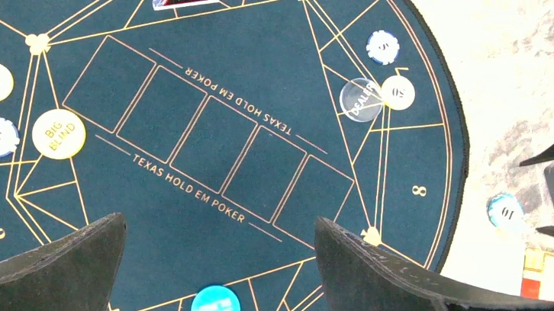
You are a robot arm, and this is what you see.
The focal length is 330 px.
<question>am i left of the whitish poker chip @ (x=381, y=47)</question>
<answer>yes</answer>
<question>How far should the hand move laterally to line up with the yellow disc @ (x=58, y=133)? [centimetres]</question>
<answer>Probably 17.0 centimetres left.</answer>
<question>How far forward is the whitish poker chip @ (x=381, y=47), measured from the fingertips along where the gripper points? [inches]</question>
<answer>Roughly 11.3 inches.</answer>
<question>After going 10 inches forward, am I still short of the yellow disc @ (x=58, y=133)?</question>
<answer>no</answer>
